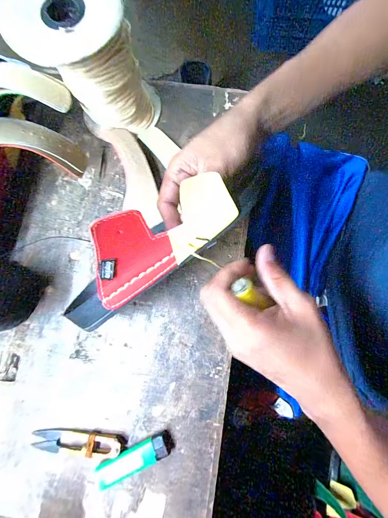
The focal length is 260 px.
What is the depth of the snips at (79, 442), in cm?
28.1
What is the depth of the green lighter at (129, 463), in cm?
27.7
